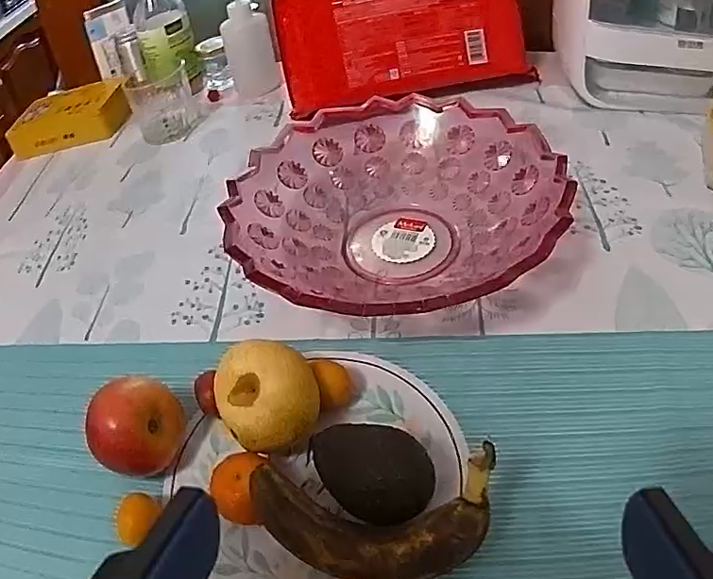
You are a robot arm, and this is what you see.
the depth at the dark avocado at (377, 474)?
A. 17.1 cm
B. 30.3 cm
B

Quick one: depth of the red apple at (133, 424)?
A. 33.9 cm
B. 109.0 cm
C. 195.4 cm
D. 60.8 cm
A

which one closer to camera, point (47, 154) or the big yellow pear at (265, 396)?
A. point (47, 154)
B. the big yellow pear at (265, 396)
B

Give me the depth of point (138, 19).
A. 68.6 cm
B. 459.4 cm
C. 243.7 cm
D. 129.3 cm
A

